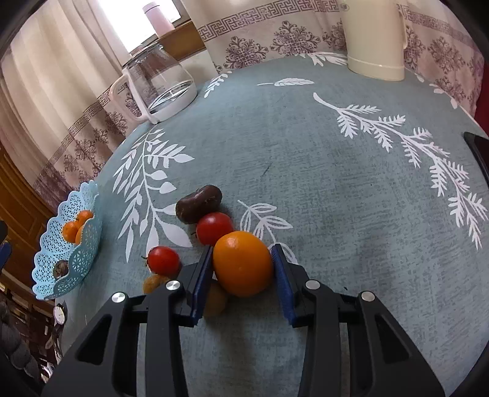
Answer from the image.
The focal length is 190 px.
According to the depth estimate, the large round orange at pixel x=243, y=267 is 10.0 cm from the camera.
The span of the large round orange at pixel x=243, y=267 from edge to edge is 3.4 cm.
